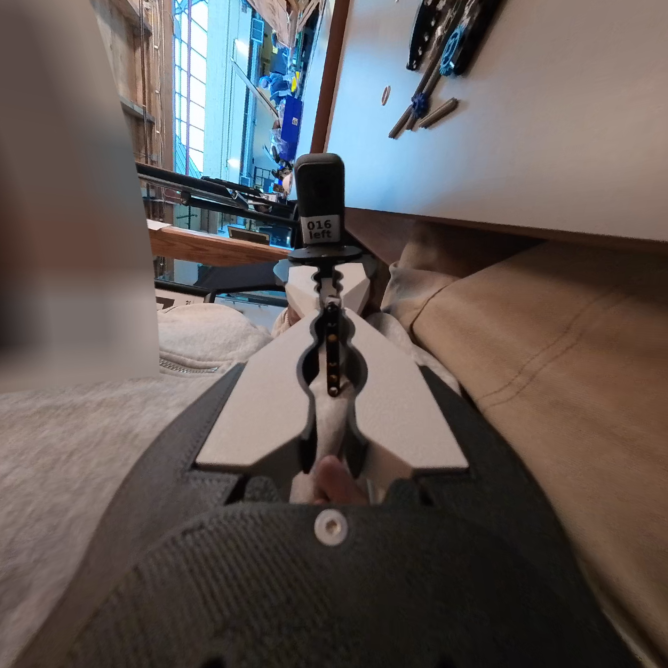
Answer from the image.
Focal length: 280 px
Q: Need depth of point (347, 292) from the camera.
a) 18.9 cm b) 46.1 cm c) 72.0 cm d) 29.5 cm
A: a
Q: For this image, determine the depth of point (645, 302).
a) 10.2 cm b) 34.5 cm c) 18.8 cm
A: a
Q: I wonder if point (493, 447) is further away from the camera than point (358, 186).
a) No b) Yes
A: a
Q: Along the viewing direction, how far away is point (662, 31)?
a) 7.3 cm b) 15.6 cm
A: a
